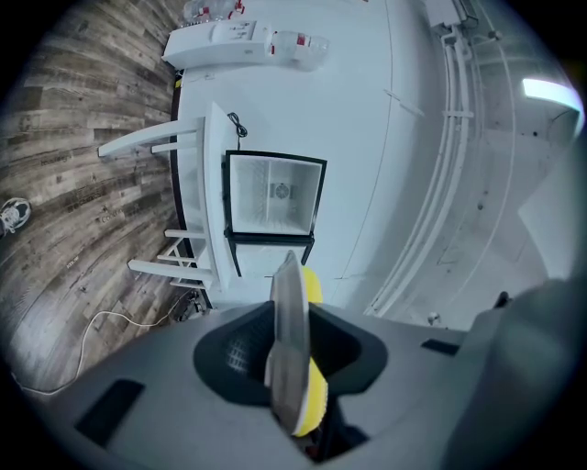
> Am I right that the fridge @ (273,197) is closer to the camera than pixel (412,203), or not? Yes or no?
Yes
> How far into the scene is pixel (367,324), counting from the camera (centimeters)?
I'd estimate 6.4 cm.
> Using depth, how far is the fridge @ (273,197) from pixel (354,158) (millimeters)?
966 mm
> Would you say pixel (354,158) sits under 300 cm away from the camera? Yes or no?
Yes
